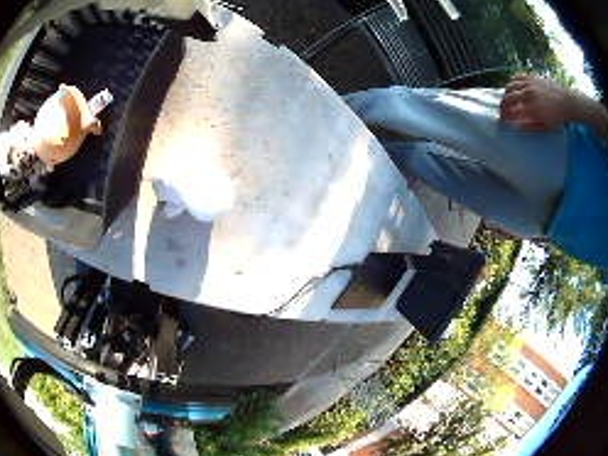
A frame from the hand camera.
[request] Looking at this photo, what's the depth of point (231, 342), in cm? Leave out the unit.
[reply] 116.9
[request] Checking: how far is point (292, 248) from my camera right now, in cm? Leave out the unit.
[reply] 45.4
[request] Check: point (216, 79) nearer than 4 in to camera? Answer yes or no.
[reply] no
